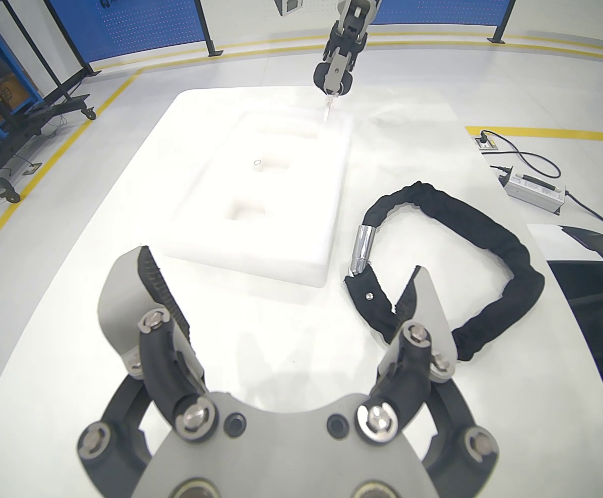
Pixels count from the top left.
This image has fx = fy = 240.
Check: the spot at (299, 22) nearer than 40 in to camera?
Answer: Nope.
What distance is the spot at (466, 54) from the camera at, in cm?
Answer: 225.5 cm.
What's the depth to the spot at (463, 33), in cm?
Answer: 240.9 cm.
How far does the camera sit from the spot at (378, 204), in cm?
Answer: 30.6 cm.
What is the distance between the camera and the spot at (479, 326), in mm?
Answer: 219 mm.
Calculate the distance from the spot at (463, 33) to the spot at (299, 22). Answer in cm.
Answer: 169.6 cm.
